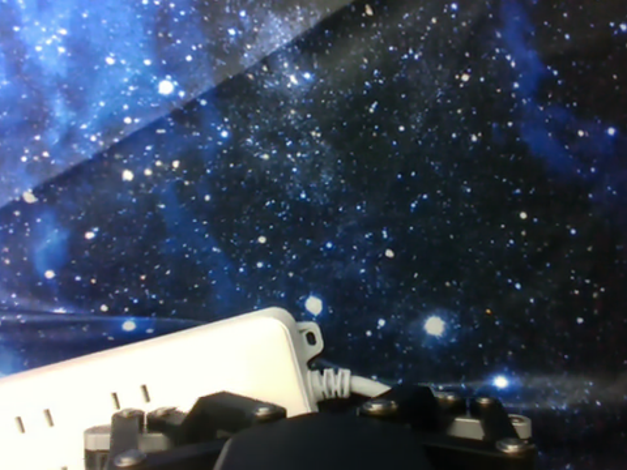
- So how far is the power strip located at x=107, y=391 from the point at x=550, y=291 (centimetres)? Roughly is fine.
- 19 centimetres
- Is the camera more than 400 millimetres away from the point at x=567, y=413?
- No
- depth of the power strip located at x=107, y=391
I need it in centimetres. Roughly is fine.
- 24 centimetres
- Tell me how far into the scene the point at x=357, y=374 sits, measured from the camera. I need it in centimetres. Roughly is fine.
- 26 centimetres
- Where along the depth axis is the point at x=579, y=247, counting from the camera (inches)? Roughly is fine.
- 10 inches
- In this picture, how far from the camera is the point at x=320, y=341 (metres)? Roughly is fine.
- 0.26 metres
